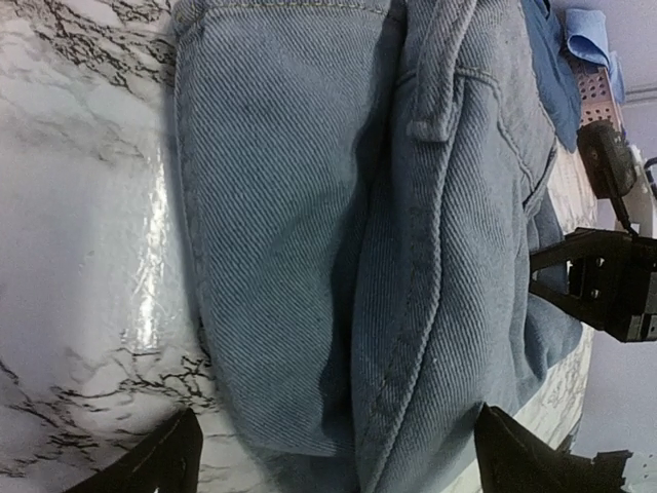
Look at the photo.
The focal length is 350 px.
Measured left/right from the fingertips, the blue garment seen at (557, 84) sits 10.3 in to the right.
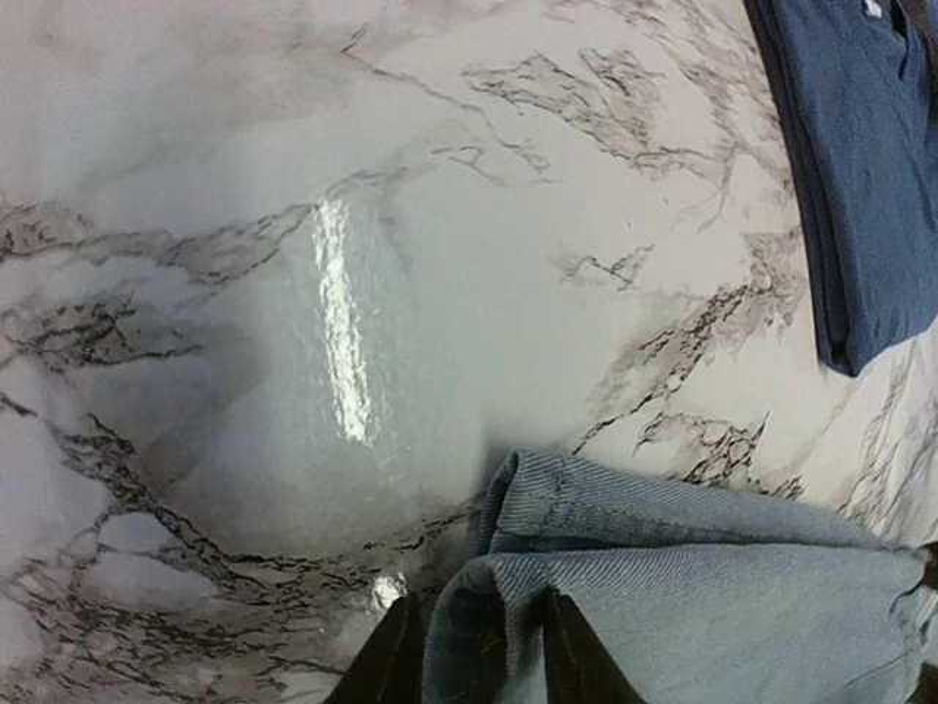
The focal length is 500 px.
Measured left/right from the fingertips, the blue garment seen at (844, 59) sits 7.2 in to the right.
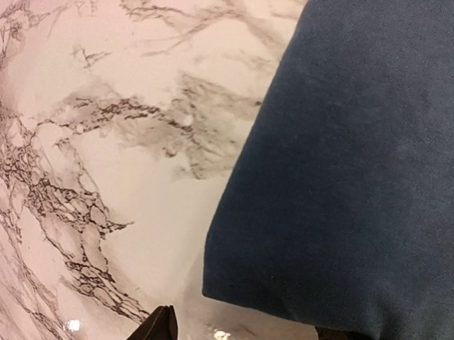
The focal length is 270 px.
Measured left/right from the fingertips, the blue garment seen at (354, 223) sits 1.4 in to the right.
